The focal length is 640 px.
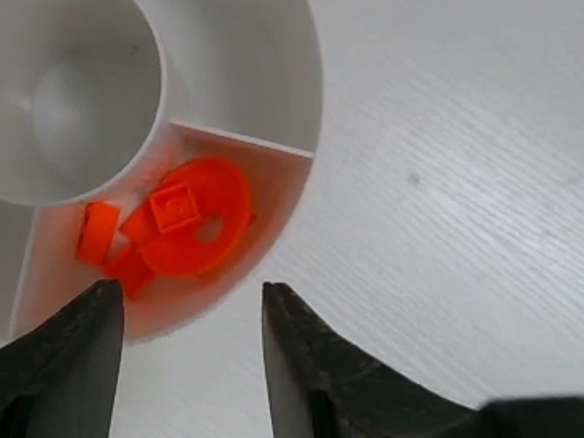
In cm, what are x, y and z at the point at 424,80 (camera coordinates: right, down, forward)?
(5.5, -5.8, 27.9)

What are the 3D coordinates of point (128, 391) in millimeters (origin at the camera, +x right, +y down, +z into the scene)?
(-72, 76, 274)

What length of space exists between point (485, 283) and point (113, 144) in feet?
0.551

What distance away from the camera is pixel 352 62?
275 mm

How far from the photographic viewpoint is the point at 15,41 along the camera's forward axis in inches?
7.41

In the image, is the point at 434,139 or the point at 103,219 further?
the point at 434,139

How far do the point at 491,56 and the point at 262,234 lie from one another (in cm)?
14.3

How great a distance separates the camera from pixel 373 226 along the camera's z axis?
28.0 cm

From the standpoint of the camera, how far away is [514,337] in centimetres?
29.0

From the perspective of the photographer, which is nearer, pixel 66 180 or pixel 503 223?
pixel 66 180

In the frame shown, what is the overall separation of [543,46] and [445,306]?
117 mm

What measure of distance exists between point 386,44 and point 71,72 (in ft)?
0.430

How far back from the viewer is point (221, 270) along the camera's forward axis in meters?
0.209

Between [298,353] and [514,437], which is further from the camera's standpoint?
[298,353]

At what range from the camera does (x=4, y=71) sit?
0.194m

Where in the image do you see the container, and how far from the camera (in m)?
(293, 35), 0.191 m

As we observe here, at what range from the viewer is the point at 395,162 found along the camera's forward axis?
280mm

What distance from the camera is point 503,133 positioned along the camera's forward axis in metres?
0.284
